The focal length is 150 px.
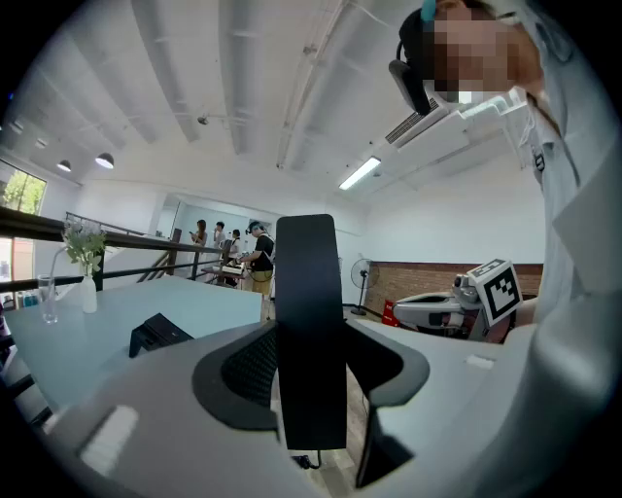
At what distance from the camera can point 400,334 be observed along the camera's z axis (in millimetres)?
73

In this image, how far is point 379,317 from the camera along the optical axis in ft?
10.939

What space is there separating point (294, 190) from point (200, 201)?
9.847 ft

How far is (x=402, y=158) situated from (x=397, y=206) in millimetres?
1341

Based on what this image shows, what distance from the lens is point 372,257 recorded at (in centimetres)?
390.9

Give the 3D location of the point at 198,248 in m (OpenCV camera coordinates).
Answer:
(-1.400, 0.009, 1.611)

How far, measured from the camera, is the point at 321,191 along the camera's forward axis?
12.900ft

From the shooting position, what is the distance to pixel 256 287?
211.2cm

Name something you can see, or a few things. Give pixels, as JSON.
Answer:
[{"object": "glass", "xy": [49, 298]}]

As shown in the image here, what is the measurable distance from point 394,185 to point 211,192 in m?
4.476

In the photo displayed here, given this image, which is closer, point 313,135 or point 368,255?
point 313,135

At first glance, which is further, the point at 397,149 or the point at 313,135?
the point at 313,135

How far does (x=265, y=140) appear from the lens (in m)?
2.803

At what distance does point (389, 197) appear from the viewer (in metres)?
3.640

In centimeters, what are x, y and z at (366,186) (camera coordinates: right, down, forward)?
(152.6, -162.8, 356.3)

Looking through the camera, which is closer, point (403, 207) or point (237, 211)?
point (403, 207)

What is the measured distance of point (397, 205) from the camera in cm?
335.7

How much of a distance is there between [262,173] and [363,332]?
409.8cm
